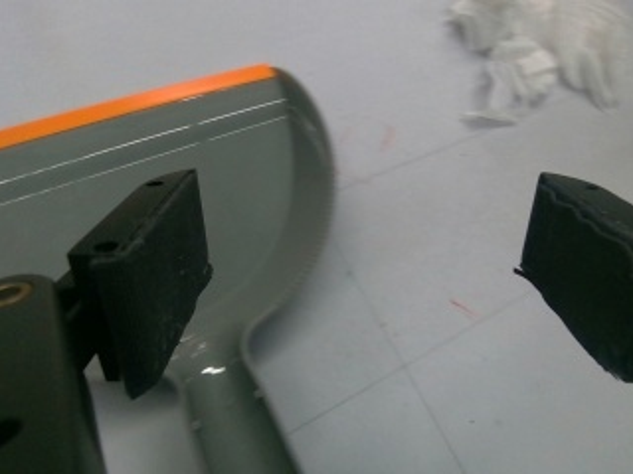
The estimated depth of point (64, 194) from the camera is 20.8 cm.
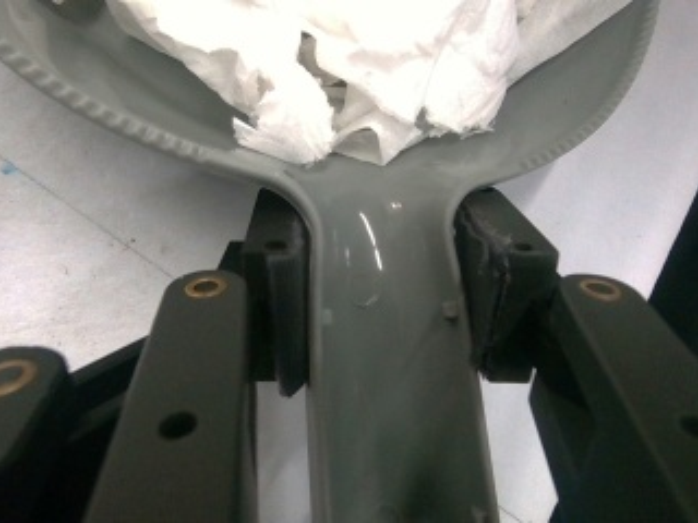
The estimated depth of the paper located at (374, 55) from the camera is 10.0 cm.
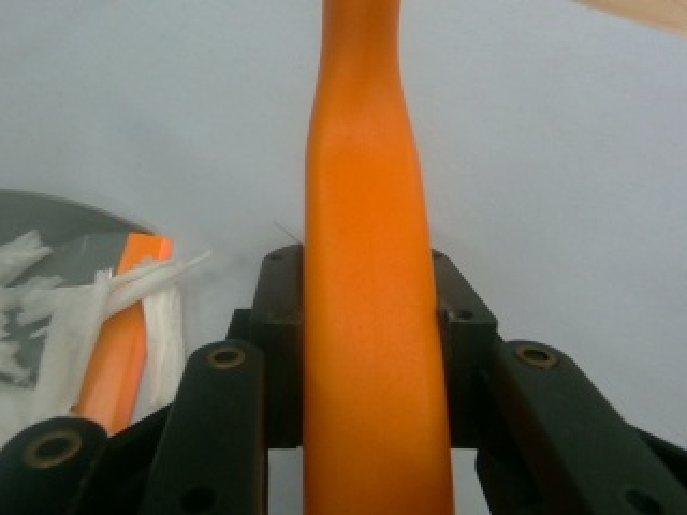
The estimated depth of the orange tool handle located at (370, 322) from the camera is 7.8 cm.
